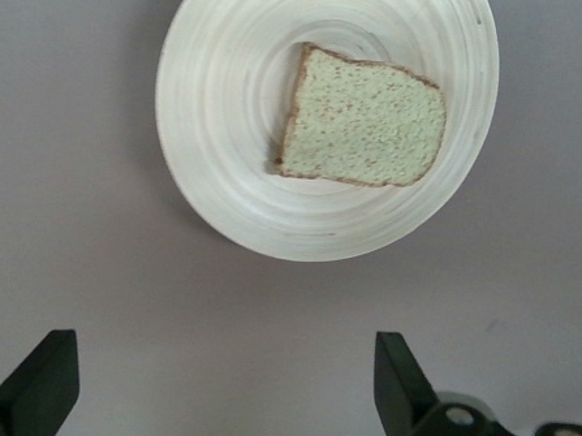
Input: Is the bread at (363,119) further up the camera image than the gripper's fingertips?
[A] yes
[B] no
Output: A
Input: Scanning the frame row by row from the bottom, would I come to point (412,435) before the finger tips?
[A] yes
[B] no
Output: A
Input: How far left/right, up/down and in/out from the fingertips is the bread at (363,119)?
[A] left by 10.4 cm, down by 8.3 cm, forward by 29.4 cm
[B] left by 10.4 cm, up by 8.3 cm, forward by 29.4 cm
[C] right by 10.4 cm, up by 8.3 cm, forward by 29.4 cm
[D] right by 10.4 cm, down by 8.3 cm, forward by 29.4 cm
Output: C
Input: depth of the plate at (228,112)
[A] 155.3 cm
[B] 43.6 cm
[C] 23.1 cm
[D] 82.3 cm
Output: B
